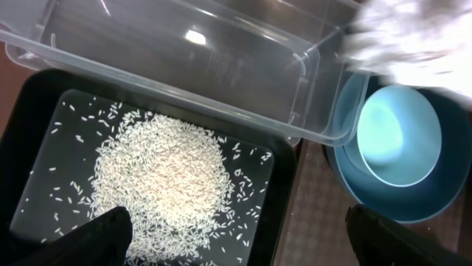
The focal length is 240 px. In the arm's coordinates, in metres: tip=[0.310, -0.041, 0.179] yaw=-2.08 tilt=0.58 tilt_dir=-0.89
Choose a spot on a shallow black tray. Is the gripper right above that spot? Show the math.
Shallow black tray: pixel (48, 84)
Spot straight below the gripper: (198, 175)
Error right in the image ~ -0.149 m
Error up in the image ~ 0.091 m
Image right, in the arm's axes = (cos(yaw), sin(yaw)) = (cos(-2.08), sin(-2.08)) = (-0.487, -0.873)
Image up, in the arm's axes = (-sin(yaw), cos(yaw)) = (0.873, -0.487)
Move = error right * image right + error up * image up = -0.149 * (-0.487, -0.873) + 0.091 * (0.873, -0.487) = (0.152, 0.086) m
New position = tip + move = (0.310, -0.041) + (0.152, 0.086) = (0.462, 0.045) m
Distance to move = sqrt(0.152**2 + 0.086**2) = 0.175 m
Lined up (within 0.02 m)? 0.175 >= 0.02, so no
